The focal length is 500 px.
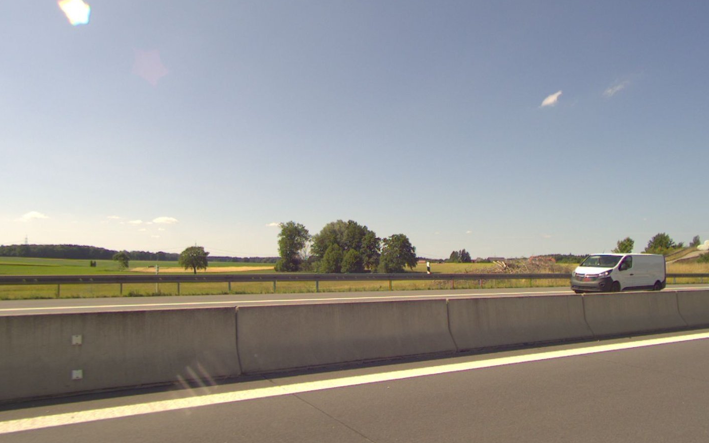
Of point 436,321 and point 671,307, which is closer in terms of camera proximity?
point 436,321

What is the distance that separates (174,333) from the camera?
220 inches

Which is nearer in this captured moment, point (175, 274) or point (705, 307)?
point (705, 307)

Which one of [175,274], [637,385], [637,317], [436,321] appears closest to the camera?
[637,385]

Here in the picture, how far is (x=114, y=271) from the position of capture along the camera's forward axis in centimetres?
1728

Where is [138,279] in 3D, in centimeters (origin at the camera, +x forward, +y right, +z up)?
(1792, -799, -205)

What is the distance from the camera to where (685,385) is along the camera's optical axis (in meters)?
5.88

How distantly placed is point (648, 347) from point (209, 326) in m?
6.96

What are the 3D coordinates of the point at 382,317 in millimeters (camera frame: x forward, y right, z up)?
(7212, 401, -1348)

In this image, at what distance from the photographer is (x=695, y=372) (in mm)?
6512

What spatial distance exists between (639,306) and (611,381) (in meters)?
5.86

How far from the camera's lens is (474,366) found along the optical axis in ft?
21.8

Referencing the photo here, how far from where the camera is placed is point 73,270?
1642cm

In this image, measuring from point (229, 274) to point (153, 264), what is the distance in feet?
9.76

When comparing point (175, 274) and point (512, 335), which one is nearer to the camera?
point (512, 335)

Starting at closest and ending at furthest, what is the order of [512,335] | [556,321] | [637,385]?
[637,385], [512,335], [556,321]

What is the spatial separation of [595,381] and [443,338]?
230 centimetres

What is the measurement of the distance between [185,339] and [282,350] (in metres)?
1.22

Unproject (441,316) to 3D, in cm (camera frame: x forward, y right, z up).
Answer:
(785, 136, -144)

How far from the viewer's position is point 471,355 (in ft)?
23.6

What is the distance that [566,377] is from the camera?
6092 millimetres

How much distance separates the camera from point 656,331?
10002 millimetres

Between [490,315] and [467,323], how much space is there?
1.93ft
